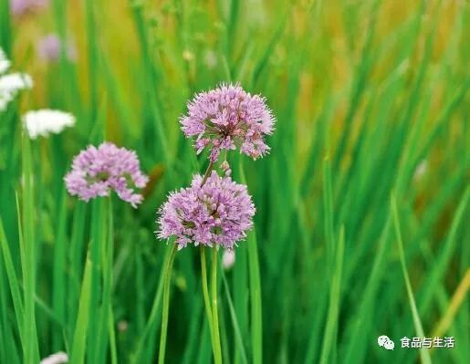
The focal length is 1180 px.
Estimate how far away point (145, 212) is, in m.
0.702
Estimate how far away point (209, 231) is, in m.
0.443
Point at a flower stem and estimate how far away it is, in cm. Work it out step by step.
Location: (206, 296)
Edges: (201, 245), (214, 356)
Span in pixels = sqrt((214 - 201)**2 + (356 - 245)**2) = 112 px
Actual span ~ 4.4 cm
Depth = focal length * actual span / span in pixels = 1180 * 4.4 / 112 = 46.4 cm
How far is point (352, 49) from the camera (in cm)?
78.6
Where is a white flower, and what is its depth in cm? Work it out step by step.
Location: (47, 122)
Edges: (24, 124), (74, 119)
Span in pixels = sqrt((74 - 24)**2 + (124 - 119)**2) = 50 px
Actual span ~ 2.8 cm
Depth = focal length * actual span / span in pixels = 1180 * 2.8 / 50 = 66.1 cm
